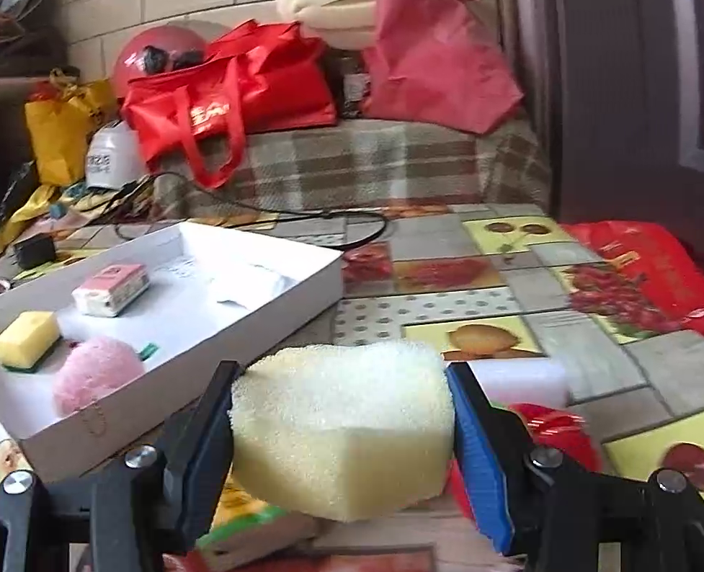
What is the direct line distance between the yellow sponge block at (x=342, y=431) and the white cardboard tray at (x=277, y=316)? Estimated: 235 millimetres.
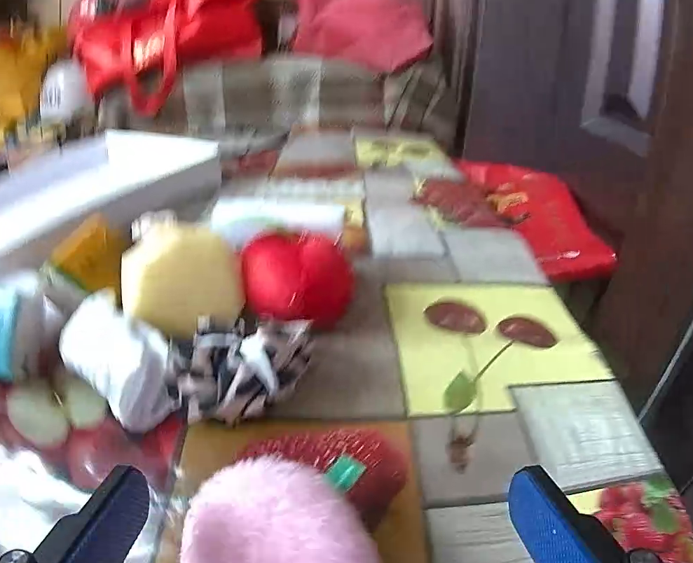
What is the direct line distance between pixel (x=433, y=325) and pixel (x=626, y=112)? Estimated: 543 millimetres.
